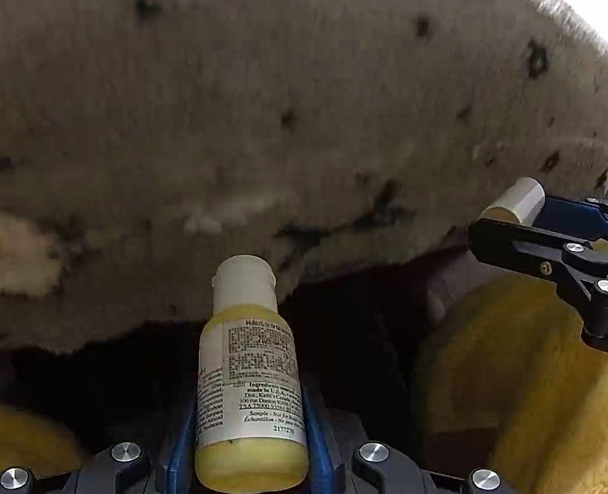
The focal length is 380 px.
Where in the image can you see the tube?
(521, 198)

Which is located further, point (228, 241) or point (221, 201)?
point (228, 241)

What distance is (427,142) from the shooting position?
6.97 inches

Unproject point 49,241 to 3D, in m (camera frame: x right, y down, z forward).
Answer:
(-0.095, -0.004, 0.119)

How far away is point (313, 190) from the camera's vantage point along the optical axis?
16.9 cm

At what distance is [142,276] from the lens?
0.531ft

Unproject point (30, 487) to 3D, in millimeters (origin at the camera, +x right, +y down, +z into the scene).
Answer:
(-54, 48, 49)

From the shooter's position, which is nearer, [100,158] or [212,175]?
[100,158]

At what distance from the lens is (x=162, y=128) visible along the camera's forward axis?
11.0 cm

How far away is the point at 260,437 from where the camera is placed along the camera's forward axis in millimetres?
81

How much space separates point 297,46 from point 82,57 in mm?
66

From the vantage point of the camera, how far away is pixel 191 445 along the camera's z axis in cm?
8.4

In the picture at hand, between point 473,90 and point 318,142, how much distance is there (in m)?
0.087

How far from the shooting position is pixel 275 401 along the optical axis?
90mm

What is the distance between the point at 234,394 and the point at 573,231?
175mm

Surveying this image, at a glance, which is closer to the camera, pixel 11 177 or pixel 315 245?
pixel 11 177

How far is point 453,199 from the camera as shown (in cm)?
23.6

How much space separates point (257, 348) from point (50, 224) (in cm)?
8.7
